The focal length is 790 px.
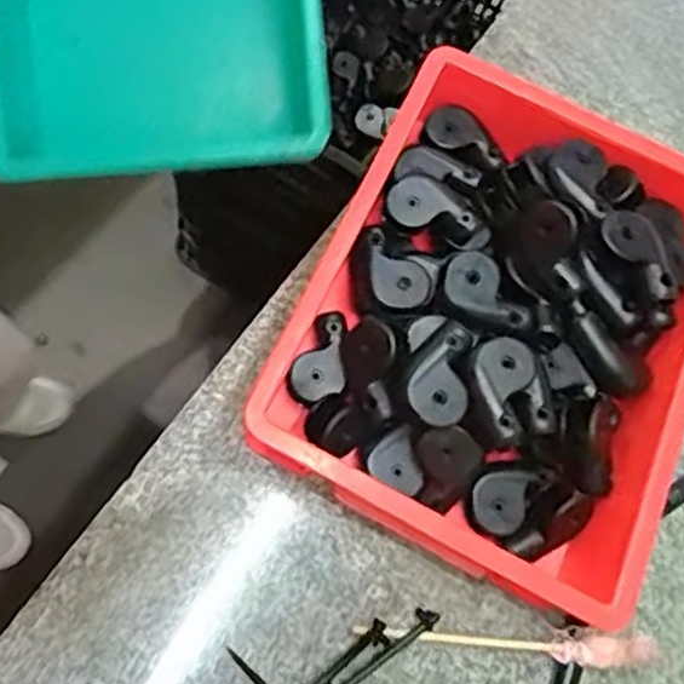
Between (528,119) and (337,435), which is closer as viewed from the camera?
(337,435)

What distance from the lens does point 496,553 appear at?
52.1cm

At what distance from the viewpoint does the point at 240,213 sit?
43.93 inches

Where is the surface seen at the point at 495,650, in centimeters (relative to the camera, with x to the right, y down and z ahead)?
(9.9, 20.5, 58.5)

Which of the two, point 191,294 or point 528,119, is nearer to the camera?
point 528,119

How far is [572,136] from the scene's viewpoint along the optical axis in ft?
2.037

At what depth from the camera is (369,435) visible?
0.569 m

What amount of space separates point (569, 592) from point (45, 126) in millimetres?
486

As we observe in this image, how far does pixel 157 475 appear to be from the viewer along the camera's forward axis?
1.879 feet

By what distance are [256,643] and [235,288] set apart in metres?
0.808

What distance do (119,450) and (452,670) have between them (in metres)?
0.828

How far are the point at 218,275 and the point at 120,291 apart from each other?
0.590ft

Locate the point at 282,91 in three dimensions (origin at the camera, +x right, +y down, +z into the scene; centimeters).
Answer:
(-4.8, -20.1, 61.6)

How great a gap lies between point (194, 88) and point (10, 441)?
85.1 cm

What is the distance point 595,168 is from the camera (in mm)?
621

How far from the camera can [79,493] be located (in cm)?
125.7

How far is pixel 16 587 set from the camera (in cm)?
120.3

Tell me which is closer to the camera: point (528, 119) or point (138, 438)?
point (528, 119)

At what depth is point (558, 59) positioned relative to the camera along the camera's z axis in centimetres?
72.4

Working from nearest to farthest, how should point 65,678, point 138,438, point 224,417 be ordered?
point 65,678 < point 224,417 < point 138,438

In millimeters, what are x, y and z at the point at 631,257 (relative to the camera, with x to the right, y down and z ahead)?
(197, -61, 579)

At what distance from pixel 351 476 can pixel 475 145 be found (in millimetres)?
282

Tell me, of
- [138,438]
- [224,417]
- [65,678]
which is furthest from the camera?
[138,438]
